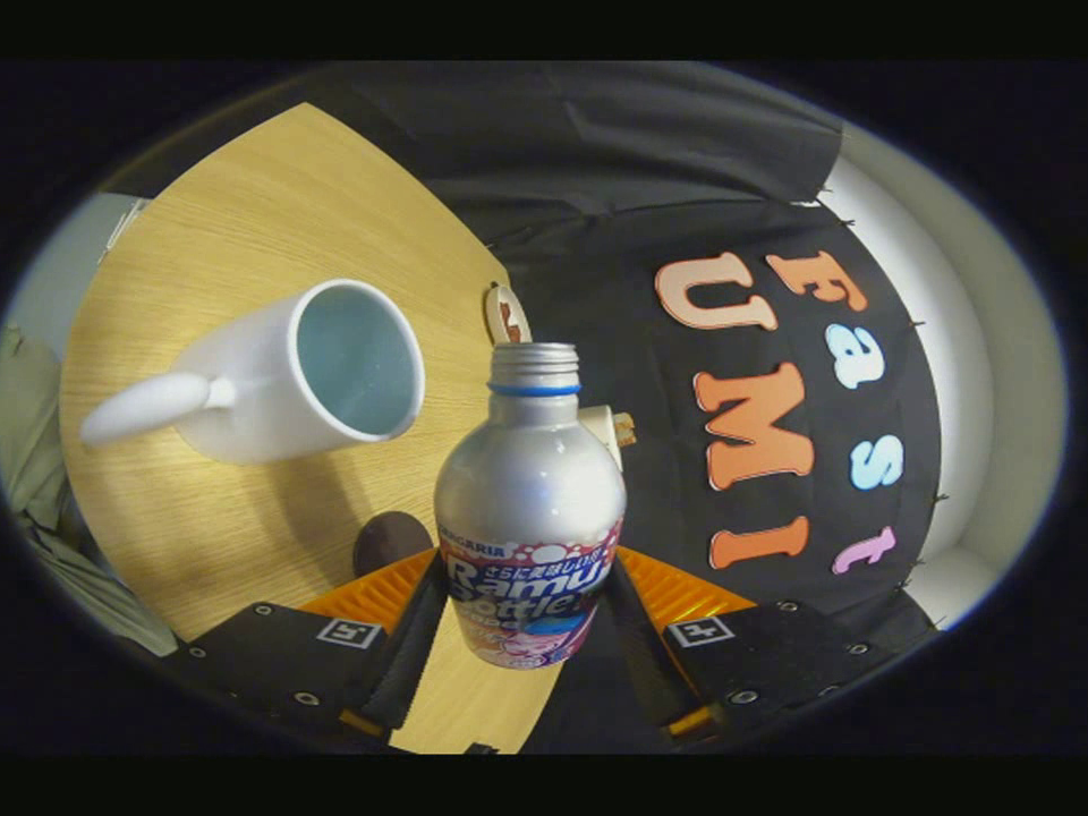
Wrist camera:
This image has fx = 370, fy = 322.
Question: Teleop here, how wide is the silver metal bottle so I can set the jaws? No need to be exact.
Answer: about 61 mm

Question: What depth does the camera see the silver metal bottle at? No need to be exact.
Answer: about 99 mm

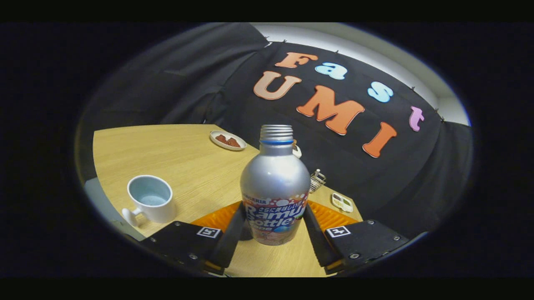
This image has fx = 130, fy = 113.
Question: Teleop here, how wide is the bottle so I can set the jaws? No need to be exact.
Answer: about 61 mm

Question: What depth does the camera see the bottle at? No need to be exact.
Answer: about 100 mm

